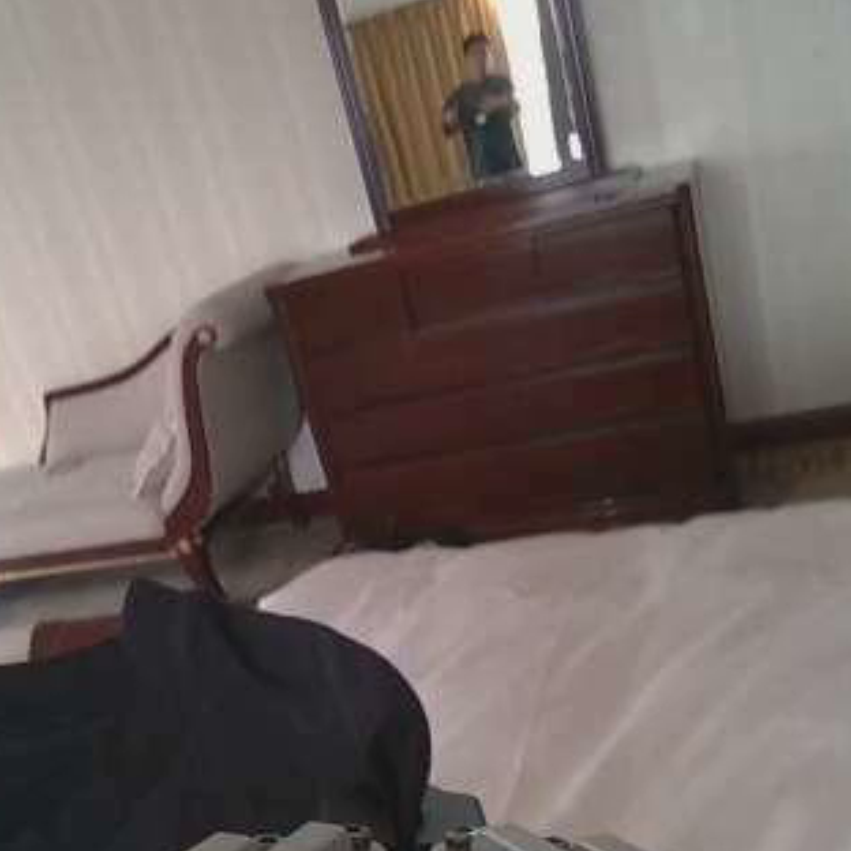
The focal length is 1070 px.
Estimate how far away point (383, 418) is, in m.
3.046
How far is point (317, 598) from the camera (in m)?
1.483
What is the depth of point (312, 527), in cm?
370.4
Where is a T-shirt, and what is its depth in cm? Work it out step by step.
Position in the image: (492, 143)
Opposite edges: (475, 82), (499, 171)
Size in the image = √((499 − 475)² + (171 − 82)²) = 92 px
Physical size ≈ 25.1 cm
Distance from the camera = focal length × physical size / size in the image = 1070 × 25.1 / 92 = 291.9 cm
